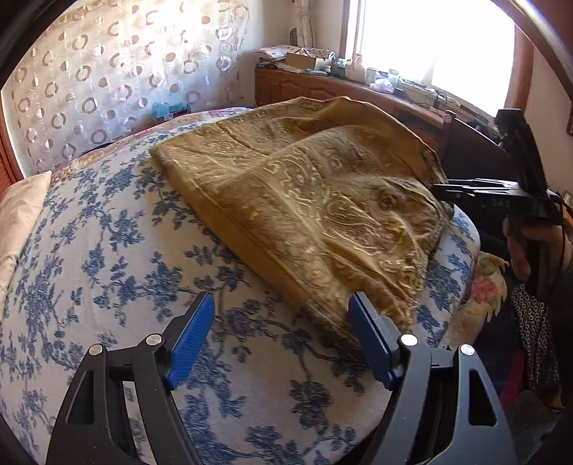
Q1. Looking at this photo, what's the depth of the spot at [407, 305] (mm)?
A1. 116mm or so.

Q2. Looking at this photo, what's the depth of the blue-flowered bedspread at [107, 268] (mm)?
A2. 139mm or so.

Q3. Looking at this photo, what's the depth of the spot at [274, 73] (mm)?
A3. 1478mm or so.

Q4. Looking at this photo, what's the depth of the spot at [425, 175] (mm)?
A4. 231mm or so.

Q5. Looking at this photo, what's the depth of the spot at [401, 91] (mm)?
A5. 1012mm or so.

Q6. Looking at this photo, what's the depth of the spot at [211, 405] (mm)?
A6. 92mm or so.

